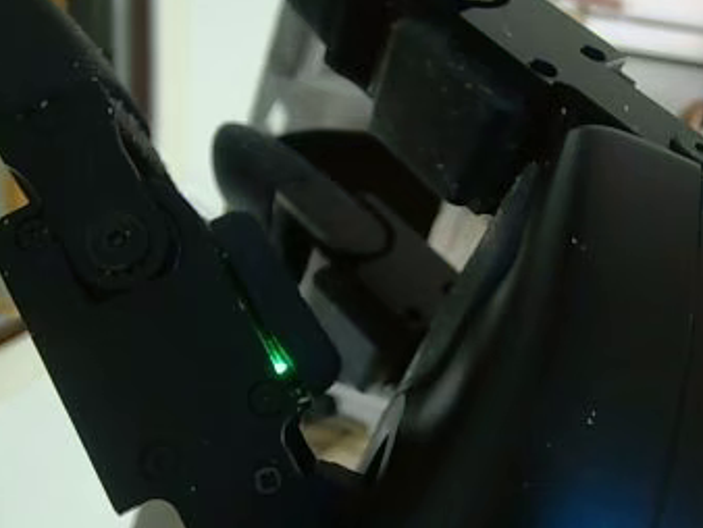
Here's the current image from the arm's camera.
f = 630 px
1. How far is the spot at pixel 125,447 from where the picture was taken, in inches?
About 2.8 in.
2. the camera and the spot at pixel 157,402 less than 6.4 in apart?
yes
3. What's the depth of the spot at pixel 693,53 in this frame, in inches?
Around 173.3 in.
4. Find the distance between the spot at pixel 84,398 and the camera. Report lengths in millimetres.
Roughly 73 mm.
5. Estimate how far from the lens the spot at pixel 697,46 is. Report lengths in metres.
Around 4.377 m.
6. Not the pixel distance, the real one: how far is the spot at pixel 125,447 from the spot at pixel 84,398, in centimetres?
They're about 0.7 cm apart.
